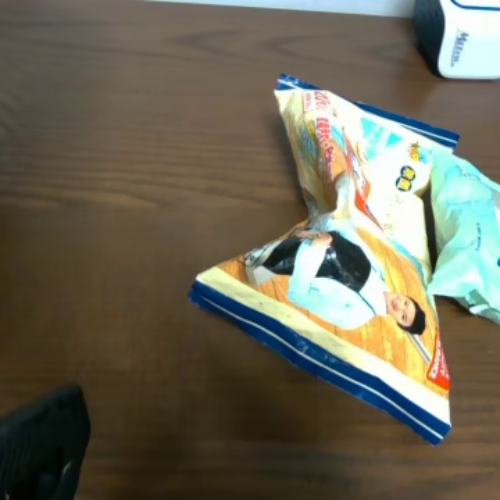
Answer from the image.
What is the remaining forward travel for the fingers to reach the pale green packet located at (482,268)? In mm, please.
145 millimeters
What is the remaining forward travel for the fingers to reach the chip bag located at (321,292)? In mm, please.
98 millimeters
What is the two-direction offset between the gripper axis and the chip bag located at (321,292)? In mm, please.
right by 9 millimeters, down by 30 millimeters
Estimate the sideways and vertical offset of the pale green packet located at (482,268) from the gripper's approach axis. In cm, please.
right by 9.9 centimeters, down by 4.5 centimeters
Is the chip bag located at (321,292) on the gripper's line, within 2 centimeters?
no
